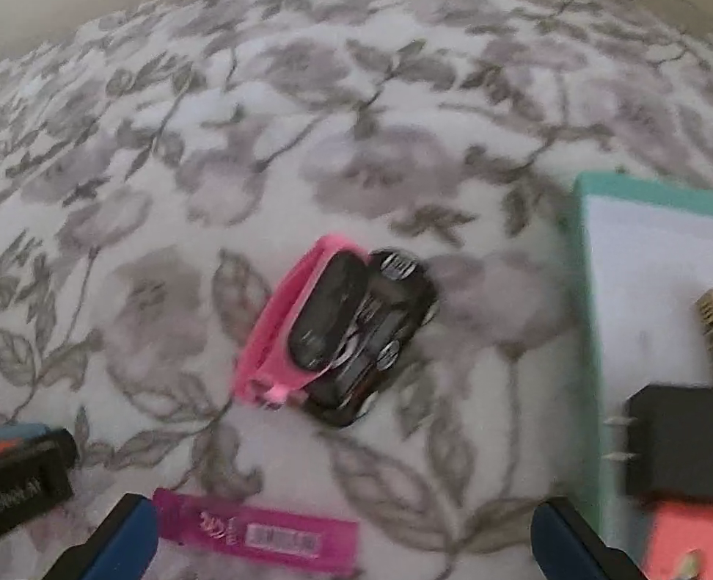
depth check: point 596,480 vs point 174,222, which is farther That's point 174,222.
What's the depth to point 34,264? I'd estimate 227 mm.
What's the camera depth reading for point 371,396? About 163 mm.
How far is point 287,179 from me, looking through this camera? 224 mm, roughly.
